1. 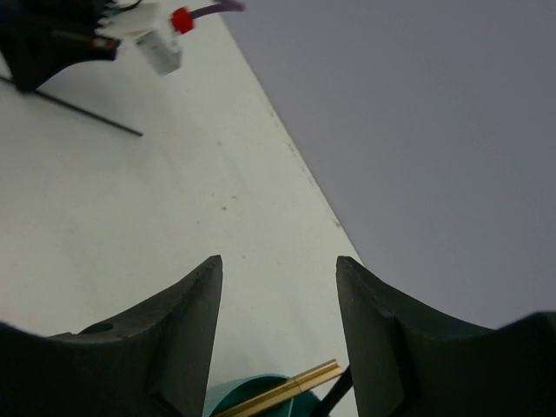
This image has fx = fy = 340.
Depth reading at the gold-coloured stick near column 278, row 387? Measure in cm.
It's roughly 29.0 cm from the lens.
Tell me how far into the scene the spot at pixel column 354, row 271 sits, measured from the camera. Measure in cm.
About 12.0 cm.
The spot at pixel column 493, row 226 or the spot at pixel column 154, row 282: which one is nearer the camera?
Looks like the spot at pixel column 154, row 282.
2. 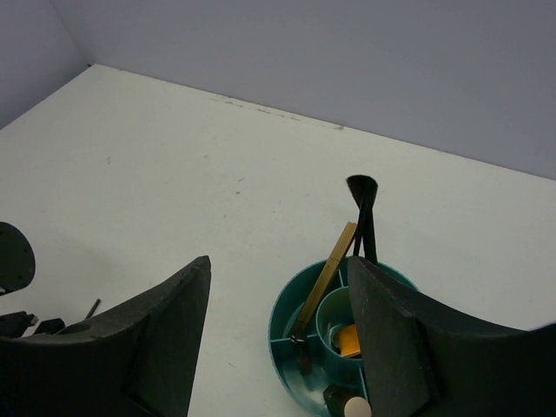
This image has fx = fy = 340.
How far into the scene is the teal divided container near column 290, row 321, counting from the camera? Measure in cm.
Approximately 35.0 cm.
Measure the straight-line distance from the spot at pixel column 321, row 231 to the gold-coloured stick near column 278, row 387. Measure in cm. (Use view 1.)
Looks like 29.6 cm.
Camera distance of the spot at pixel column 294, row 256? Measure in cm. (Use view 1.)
Maybe 49.5 cm.
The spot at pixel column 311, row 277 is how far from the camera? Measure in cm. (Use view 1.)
Close to 49.7 cm.
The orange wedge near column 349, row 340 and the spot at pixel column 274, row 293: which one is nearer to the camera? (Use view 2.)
It's the orange wedge near column 349, row 340.
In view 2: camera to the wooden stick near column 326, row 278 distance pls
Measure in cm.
About 33.3 cm.
